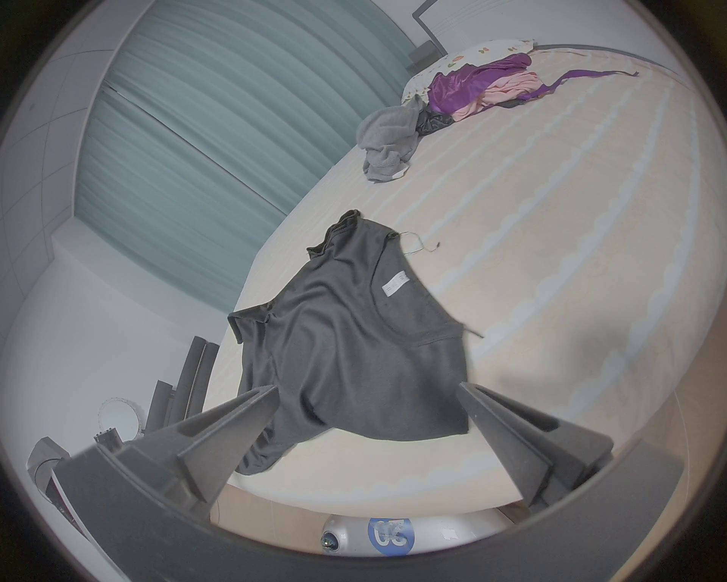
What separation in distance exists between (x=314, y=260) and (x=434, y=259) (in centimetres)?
27.8

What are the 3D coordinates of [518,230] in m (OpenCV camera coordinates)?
(0.152, -0.060, 0.156)

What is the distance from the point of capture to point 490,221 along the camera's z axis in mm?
184

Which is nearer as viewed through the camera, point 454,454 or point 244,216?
point 454,454

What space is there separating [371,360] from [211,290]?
8.438ft

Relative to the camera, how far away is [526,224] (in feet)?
0.497

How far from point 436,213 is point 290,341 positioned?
32.5 cm

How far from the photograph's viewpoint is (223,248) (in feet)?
5.509

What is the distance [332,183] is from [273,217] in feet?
3.341

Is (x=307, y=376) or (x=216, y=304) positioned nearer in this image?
(x=307, y=376)

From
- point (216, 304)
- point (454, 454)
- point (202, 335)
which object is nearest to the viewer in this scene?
point (454, 454)

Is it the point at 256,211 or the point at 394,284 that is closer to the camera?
the point at 394,284

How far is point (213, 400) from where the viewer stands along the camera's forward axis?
564mm

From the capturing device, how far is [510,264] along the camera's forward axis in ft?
0.491

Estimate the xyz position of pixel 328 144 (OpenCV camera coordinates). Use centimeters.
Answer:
(-25.6, -110.7, 126.0)

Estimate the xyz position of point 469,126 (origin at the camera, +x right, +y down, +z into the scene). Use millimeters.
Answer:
(223, -344, 302)

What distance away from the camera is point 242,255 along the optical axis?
1779mm

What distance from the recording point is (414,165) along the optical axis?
14.29 inches

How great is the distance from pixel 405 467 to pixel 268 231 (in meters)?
1.911

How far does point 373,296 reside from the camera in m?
0.252

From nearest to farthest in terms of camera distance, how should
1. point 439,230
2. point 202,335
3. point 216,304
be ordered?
1. point 439,230
2. point 202,335
3. point 216,304

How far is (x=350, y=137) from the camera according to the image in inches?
49.03

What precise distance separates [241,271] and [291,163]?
1.236 metres
